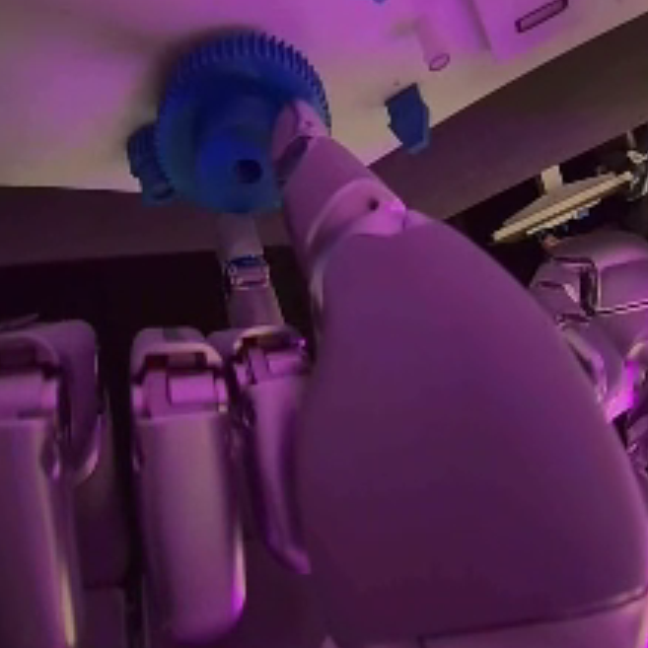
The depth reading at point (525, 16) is 12.9 centimetres.
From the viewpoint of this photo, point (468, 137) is 28.0 centimetres away.
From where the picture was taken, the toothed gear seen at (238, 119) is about 11.4 centimetres away.
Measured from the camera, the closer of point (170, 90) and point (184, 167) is point (170, 90).
